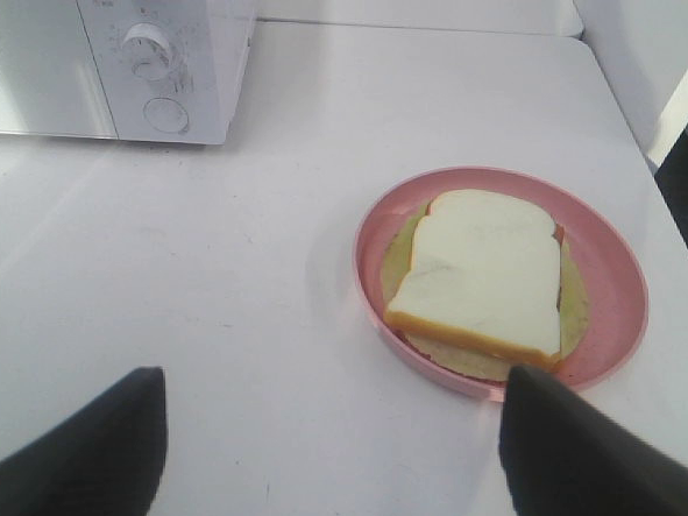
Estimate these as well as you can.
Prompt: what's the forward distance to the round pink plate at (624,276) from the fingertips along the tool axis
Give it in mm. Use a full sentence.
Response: Depth-wise, along the approach, the round pink plate at (624,276) lies in front of the fingers by 290 mm.

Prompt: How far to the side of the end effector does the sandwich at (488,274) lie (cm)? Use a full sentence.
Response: I need to move sideways to line up with the sandwich at (488,274), and the move is 10.8 cm right.

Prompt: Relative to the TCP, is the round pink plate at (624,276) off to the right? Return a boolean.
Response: True

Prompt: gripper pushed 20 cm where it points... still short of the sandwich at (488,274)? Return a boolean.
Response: True

